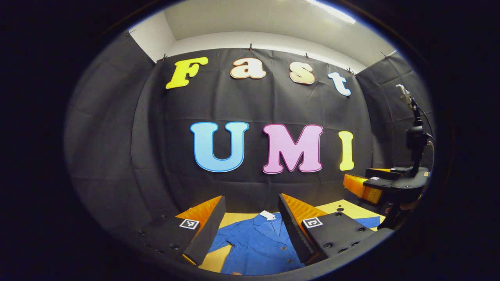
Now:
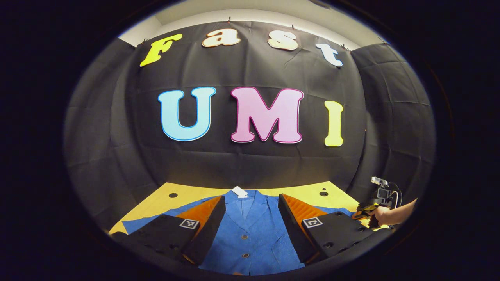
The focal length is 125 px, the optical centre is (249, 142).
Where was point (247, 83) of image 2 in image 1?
[276, 120]
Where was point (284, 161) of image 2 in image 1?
[307, 187]
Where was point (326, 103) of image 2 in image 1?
[340, 133]
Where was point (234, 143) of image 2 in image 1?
[265, 174]
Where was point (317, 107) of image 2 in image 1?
[333, 138]
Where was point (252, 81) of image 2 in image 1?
[280, 118]
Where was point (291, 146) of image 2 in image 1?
[313, 174]
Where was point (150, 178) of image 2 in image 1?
[172, 203]
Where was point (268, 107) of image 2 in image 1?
[295, 143]
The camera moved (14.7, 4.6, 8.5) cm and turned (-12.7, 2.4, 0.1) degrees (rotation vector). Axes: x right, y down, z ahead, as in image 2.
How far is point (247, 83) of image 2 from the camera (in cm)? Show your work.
Same point in image 1: (276, 120)
Lens distortion: too large to triangulate
Depth ≈ 60.7 cm
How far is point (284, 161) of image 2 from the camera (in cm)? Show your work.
Same point in image 1: (307, 187)
Lens distortion: too large to triangulate
Depth ≈ 72.2 cm
